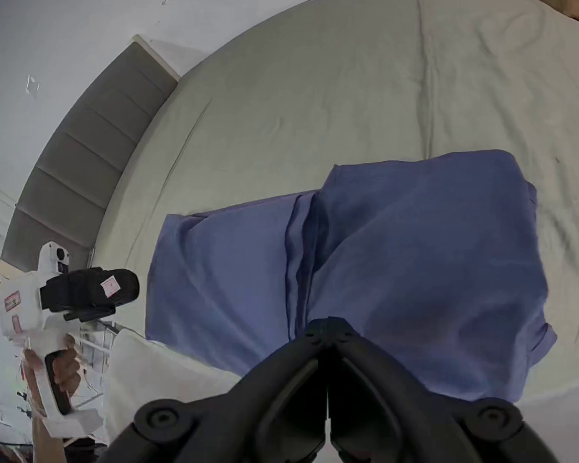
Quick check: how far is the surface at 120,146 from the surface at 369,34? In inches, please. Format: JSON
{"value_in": 38.4}
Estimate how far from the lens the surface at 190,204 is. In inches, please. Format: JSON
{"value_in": 14.2}
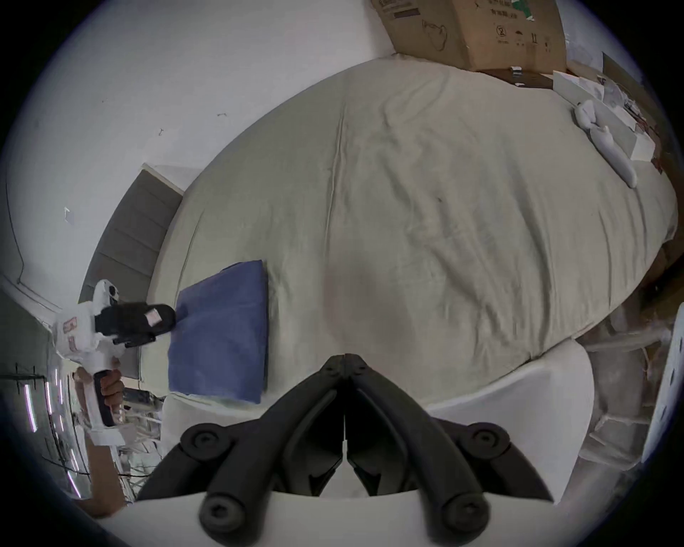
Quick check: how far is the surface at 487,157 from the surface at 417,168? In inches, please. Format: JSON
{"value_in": 3.9}
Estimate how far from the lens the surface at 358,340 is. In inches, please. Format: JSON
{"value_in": 7.1}
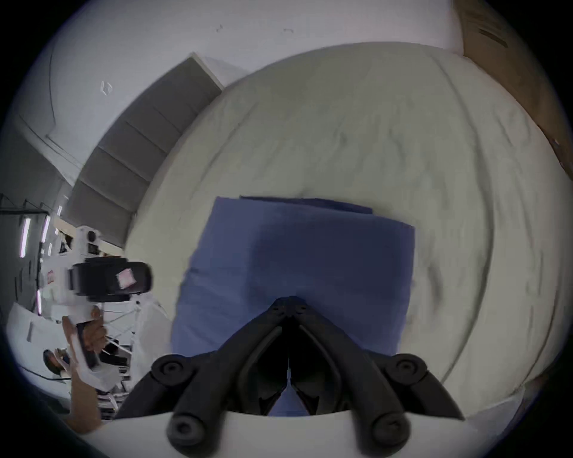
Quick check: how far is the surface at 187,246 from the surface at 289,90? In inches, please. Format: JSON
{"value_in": 17.4}
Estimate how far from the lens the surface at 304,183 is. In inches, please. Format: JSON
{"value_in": 8.0}
